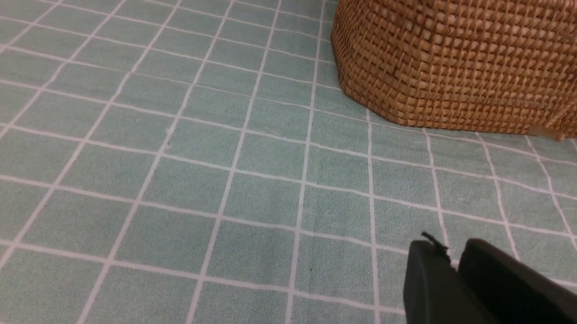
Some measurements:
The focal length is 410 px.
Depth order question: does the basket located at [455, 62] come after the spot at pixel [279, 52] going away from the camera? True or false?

False

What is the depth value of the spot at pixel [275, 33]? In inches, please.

About 15.7 in.

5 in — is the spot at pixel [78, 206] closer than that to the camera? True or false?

False

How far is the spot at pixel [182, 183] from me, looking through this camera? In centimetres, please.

24.4 cm, roughly.

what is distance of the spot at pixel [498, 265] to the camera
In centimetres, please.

I'd say 9.7 cm.

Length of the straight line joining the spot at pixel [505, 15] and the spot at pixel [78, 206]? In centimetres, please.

I'd say 29.0 cm.

